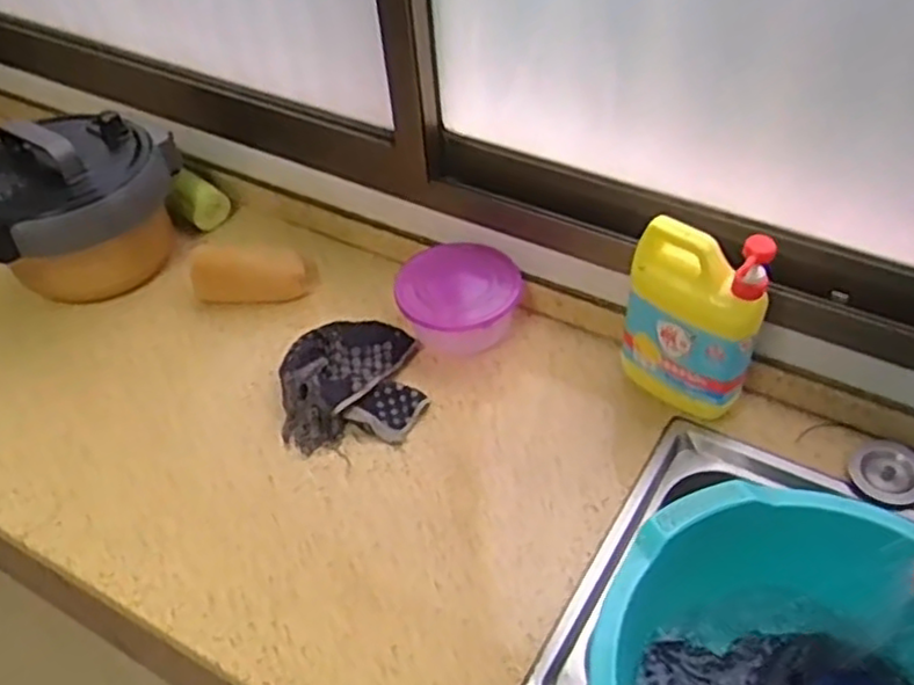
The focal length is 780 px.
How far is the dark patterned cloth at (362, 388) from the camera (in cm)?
96.1
